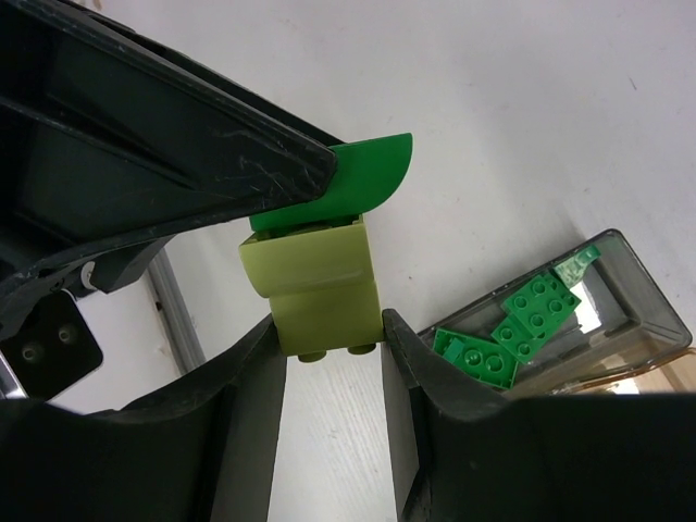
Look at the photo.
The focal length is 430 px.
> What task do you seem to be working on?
I seem to be handling toy building bricks, either joining them together or pulling them apart.
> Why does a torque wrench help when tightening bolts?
It lets you tighten a bolt to a set torque, so it is neither too loose nor overtightened.
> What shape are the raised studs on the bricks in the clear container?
Round, like short cylinders
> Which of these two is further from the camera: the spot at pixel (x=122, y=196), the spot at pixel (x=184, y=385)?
Looking at the spot at pixel (x=122, y=196) and the spot at pixel (x=184, y=385), the one further back is the spot at pixel (x=122, y=196).
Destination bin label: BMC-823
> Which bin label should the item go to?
BMC-823
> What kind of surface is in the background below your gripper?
It is a plain, whitish flat surface with a few small marks.
